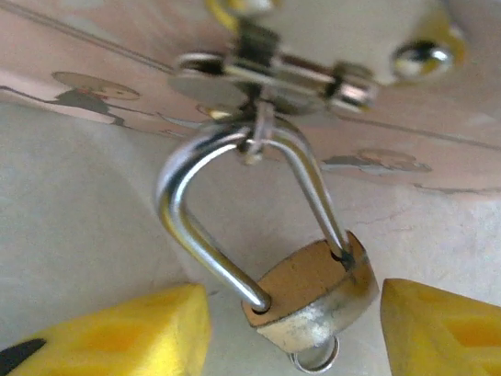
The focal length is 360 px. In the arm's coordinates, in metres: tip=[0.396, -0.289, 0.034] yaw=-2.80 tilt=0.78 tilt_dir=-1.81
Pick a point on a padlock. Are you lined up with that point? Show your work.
Padlock: at (313, 295)
Going straight down, the gripper lands at: (291, 299)
Error right in the picture: about -0.002 m
Error up in the picture: about 0.003 m
Picture right, in the arm's axes = (cos(yaw), sin(yaw)) = (cos(-2.80), sin(-2.80)) = (-0.942, -0.335)
Picture up, in the arm's axes = (-sin(yaw), cos(yaw)) = (0.335, -0.942)
Move = error right * picture right + error up * picture up = -0.002 * (-0.942, -0.335) + 0.003 * (0.335, -0.942) = (0.003, -0.002) m
Goal = tip + move = (0.396, -0.289) + (0.003, -0.002) = (0.399, -0.291) m
Distance to move = sqrt(0.003^2 + (-0.002)^2) = 0.004 m
Lined up (within 0.02 m)? 0.004 < 0.02, so yes
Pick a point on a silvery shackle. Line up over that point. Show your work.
Silvery shackle: at (184, 226)
Going straight down, the gripper lands at: (291, 299)
Error right in the picture: about -0.033 m
Error up in the picture: about 0.018 m
Picture right, in the arm's axes = (cos(yaw), sin(yaw)) = (cos(-2.80), sin(-2.80)) = (-0.942, -0.335)
Picture up, in the arm's axes = (-sin(yaw), cos(yaw)) = (0.335, -0.942)
Move = error right * picture right + error up * picture up = -0.033 * (-0.942, -0.335) + 0.018 * (0.335, -0.942) = (0.037, -0.006) m
Goal = tip + move = (0.396, -0.289) + (0.037, -0.006) = (0.433, -0.295) m
Distance to move = sqrt(0.037^2 + (-0.006)^2) = 0.037 m
Lined up to begin with (within 0.02 m)? 0.037 >= 0.02, so no
